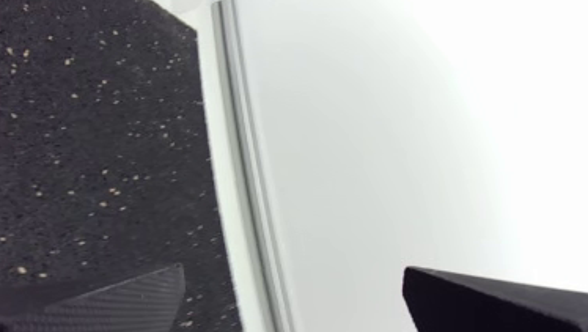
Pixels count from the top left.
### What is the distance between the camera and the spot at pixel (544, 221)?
17.4 in

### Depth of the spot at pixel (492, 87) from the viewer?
19.5 in

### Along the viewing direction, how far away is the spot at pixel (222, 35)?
25.0 in

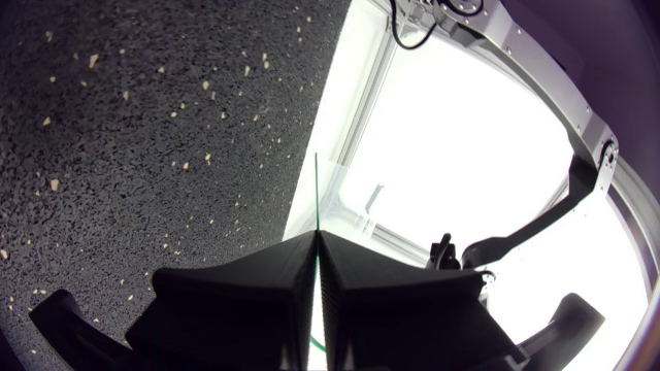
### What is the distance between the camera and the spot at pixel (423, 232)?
32.1 in

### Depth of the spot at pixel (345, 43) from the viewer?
13.0 in

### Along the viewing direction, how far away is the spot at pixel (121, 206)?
3.9 in

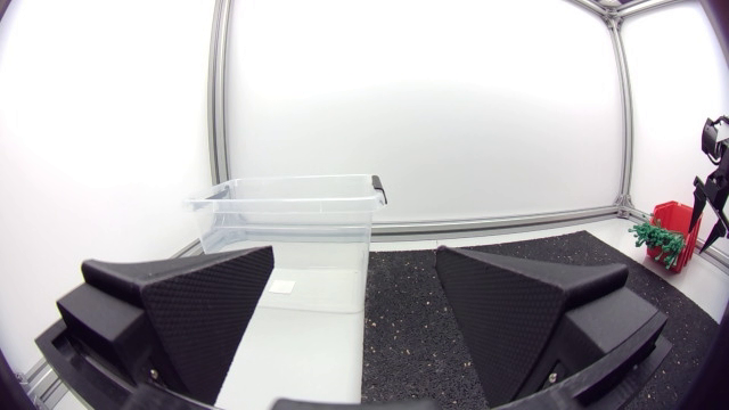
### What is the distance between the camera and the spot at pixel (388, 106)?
23.1 in

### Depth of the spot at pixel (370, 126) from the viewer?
23.5 in

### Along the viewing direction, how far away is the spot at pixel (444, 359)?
8.8 in

